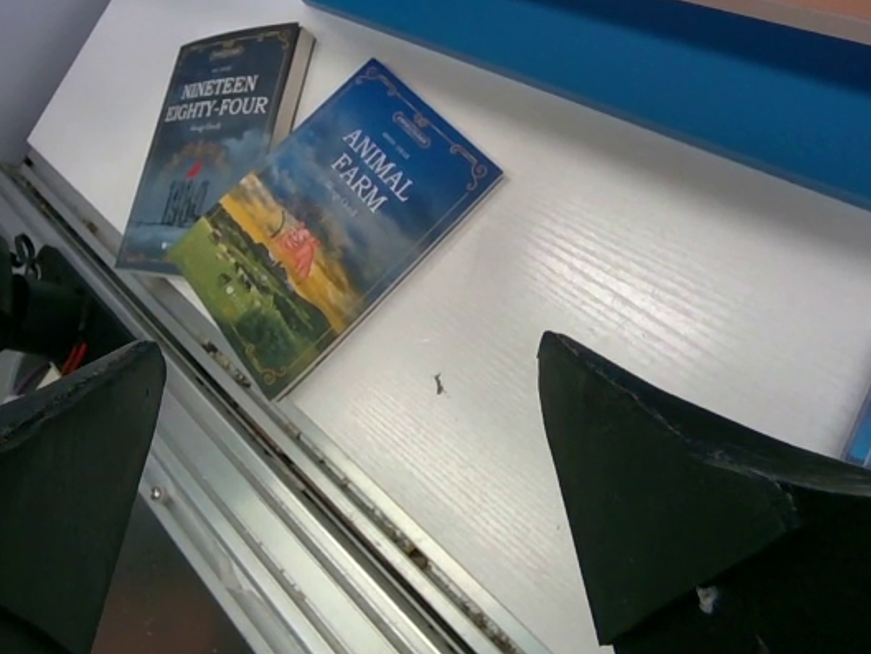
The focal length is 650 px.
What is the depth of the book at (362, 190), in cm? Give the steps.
Physical size ≈ 20.4 cm
Endpoints: (221, 327), (439, 116)
Apparent size = √((439 - 221)² + (327 - 116)²) = 303 px
Depth = focal length · physical size / apparent size = 650 · 20.4 / 303 = 43.8 cm
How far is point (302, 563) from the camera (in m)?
0.396
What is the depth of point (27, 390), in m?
0.587
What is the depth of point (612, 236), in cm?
35.3
